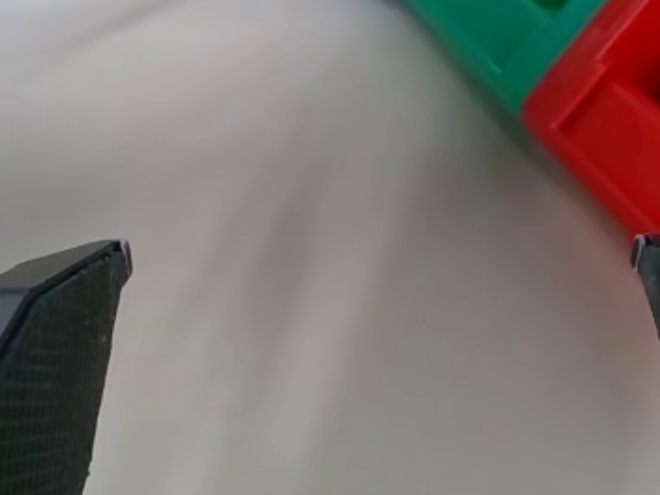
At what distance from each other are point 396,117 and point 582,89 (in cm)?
8.1

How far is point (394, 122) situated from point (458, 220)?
0.055 meters

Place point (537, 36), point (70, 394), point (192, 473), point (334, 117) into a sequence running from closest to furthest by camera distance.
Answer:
point (70, 394)
point (192, 473)
point (537, 36)
point (334, 117)

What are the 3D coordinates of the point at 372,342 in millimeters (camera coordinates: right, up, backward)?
(12, -27, -212)

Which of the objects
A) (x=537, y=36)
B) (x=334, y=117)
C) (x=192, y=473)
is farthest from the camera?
(x=334, y=117)

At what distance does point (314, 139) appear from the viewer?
27.3 cm

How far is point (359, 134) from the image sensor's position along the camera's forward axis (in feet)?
0.895

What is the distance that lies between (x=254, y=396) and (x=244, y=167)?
9.2cm

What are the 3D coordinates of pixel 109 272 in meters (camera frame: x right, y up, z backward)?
(-0.028, -0.003, -0.096)

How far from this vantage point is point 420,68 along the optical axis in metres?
0.295

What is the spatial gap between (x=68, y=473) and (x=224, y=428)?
0.121m

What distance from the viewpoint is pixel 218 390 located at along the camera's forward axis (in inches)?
8.12

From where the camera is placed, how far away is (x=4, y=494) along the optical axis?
6.7 centimetres

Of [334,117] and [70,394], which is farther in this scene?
[334,117]

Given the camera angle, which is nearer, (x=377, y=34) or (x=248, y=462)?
(x=248, y=462)

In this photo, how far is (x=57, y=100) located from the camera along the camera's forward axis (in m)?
0.293

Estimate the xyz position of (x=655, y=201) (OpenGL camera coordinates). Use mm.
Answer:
(89, 13, -200)

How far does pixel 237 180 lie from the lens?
0.261 m

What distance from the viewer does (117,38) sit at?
0.324 metres

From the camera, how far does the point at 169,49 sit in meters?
0.318

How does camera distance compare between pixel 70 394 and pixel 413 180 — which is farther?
pixel 413 180

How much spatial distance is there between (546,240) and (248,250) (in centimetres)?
9.4
